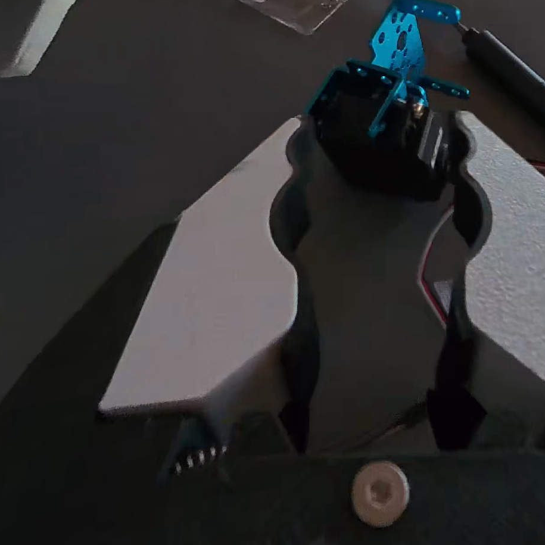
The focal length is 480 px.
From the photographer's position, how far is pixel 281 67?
223 millimetres

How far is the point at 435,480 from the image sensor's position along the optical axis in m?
0.06

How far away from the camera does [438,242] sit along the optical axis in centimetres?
18.6

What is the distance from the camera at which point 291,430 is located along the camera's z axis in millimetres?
170

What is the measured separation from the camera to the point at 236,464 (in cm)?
6.2

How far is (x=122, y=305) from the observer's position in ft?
0.28

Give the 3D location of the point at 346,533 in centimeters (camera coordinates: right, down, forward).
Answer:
(0.8, 2.4, 5.4)

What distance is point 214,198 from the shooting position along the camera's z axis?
10.4 centimetres

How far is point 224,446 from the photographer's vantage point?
0.08m

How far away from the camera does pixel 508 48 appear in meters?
0.22
